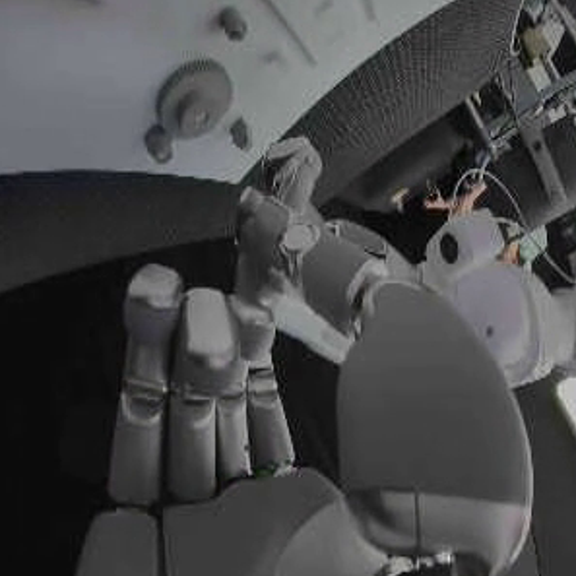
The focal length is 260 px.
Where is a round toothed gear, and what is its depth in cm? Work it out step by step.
Pixel: (194, 97)
Edges: (194, 63), (194, 136)
Size in pixels = 136 − 63 = 73 px
Actual size ≈ 4.6 cm
Distance = focal length × actual size / size in pixels = 260 × 4.6 / 73 = 16.4 cm
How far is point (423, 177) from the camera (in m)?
1.26
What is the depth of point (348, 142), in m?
0.42
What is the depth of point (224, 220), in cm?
44.4
